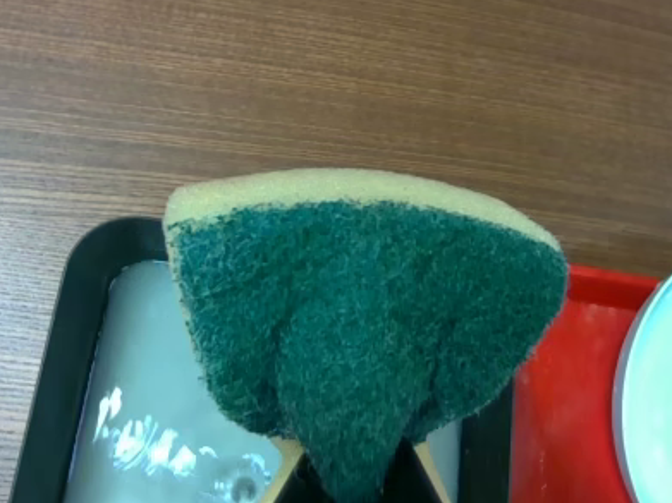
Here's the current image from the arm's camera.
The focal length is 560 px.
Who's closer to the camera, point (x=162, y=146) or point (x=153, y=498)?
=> Point (x=153, y=498)
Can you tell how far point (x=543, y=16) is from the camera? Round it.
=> Around 14 inches
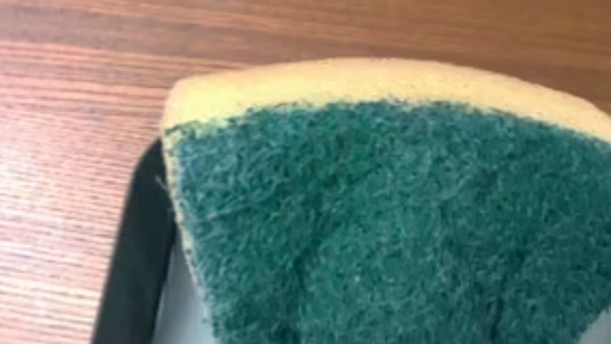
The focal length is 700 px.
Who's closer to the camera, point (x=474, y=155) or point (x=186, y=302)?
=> Point (x=474, y=155)
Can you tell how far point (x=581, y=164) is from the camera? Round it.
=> Around 3 inches
